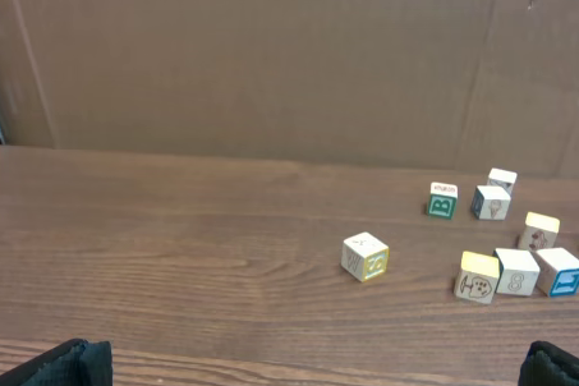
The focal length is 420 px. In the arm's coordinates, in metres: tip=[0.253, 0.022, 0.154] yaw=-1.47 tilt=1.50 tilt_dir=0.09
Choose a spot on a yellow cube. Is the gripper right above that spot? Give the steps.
Yellow cube: at (478, 277)
Going straight down, the gripper lands: below the picture
Error right in the picture ≈ 0.158 m
Error up in the picture ≈ 0.211 m
Picture right, in the arm's axes = (cos(yaw), sin(yaw)) = (cos(-1.47), sin(-1.47)) = (0.101, -0.995)
Picture up, in the arm's axes = (-sin(yaw), cos(yaw)) = (0.995, 0.101)
Move = error right × picture right + error up × picture up = 0.158 × (0.101, -0.995) + 0.211 × (0.995, 0.101) = (0.226, -0.136) m
New position = tip + move = (0.253, 0.022) + (0.226, -0.136) = (0.479, -0.114) m
Distance to move = √(0.226² + (-0.136)²) = 0.264 m
Lined up (within 0.02 m)? 0.264 ≥ 0.02, so no
